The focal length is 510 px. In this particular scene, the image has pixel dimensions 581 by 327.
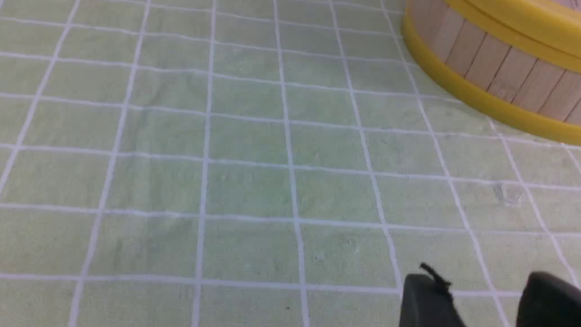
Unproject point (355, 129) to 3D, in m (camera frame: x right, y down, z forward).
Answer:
(0.042, -0.022, 0.328)

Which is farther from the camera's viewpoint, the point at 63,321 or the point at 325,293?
the point at 325,293

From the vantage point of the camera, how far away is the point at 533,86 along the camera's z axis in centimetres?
34.2

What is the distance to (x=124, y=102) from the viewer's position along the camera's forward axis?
307 mm

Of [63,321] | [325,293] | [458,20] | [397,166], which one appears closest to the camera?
[63,321]

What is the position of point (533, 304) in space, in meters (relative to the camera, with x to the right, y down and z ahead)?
(0.050, 0.029, 0.106)

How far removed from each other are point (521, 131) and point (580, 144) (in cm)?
4.1

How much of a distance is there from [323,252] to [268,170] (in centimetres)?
6.0

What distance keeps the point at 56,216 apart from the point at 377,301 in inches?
6.16

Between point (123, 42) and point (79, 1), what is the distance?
0.197ft

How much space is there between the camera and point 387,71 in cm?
38.4

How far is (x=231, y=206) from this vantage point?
0.264 meters

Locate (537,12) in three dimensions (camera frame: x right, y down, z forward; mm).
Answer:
(148, -91, 315)

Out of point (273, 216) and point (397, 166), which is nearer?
point (273, 216)

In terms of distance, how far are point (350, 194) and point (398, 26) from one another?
0.208 m

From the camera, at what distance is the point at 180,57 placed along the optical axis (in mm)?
349

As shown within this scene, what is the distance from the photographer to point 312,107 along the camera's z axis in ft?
1.102

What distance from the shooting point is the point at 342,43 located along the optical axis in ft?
1.314

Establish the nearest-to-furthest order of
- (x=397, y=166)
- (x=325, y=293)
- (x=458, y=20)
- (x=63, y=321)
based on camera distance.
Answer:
1. (x=63, y=321)
2. (x=325, y=293)
3. (x=397, y=166)
4. (x=458, y=20)

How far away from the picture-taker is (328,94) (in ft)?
1.146

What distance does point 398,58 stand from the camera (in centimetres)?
39.9

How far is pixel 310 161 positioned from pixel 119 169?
106 mm

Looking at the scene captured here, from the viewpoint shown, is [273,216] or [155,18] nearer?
[273,216]
